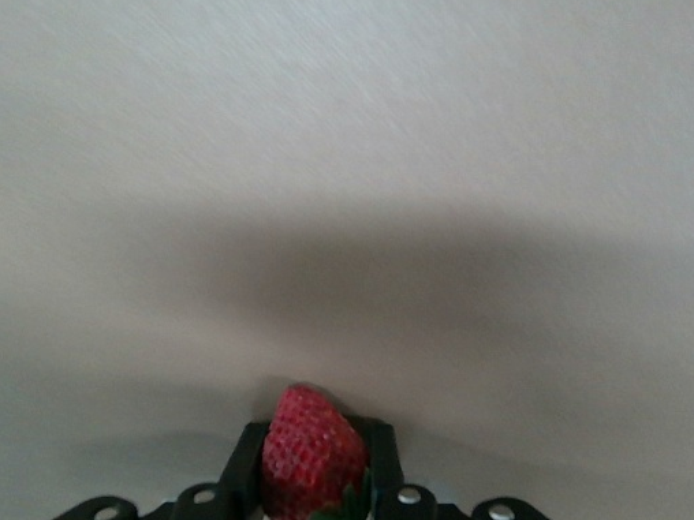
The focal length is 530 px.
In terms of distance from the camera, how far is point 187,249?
143 millimetres

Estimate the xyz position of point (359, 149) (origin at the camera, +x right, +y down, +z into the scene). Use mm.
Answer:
(3, -28, 136)

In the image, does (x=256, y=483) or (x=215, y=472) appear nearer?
(x=256, y=483)

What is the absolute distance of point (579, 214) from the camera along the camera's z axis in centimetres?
13.8

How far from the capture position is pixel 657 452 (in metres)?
0.151

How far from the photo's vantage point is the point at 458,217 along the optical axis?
5.47 inches

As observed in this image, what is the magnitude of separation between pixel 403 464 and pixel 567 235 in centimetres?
8.0

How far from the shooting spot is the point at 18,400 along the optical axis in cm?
15.5

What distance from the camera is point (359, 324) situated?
14.6 centimetres

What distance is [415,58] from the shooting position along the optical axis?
0.131m

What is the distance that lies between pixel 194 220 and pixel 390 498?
8.4 centimetres

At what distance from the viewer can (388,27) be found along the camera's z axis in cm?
12.9

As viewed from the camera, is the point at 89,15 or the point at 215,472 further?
the point at 215,472

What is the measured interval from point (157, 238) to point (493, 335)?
95 millimetres

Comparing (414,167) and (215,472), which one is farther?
(215,472)

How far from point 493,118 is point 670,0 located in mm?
50

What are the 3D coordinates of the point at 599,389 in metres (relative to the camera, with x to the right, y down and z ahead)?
(0.071, 0.036, 0.148)

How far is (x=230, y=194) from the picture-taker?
14.0 centimetres

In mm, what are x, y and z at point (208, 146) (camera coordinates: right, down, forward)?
(-36, -29, 137)

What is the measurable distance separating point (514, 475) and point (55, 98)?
0.536ft

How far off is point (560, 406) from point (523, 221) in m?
0.054
